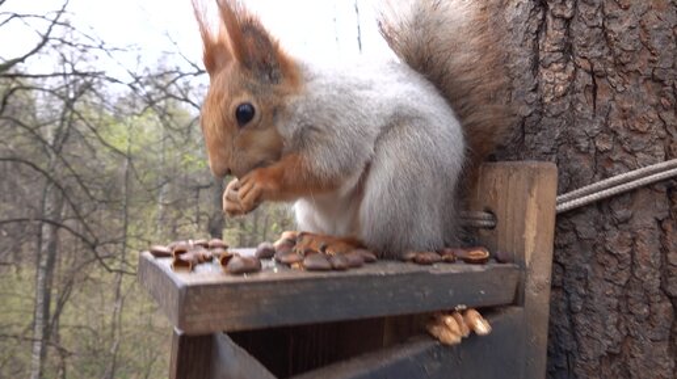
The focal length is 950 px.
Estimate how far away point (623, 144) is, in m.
0.49
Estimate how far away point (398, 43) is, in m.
0.53
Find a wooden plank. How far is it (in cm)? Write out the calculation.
Position in the image: (320, 293)
Edges: (155, 298), (514, 285)
Size in the image = √((514 - 155)² + (298 - 285)²) = 359 px
Real size ≈ 15.7 cm
Depth = focal length · real size / size in the image = 950 · 15.7 / 359 = 41.5 cm
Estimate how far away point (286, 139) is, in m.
0.49
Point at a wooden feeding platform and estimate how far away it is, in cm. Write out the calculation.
Position in the image: (375, 304)
Edges: (175, 340), (549, 273)
Size in the image = √((549 - 175)² + (340 - 273)²) = 380 px
Real size ≈ 18.4 cm
Depth = focal length · real size / size in the image = 950 · 18.4 / 380 = 46.0 cm
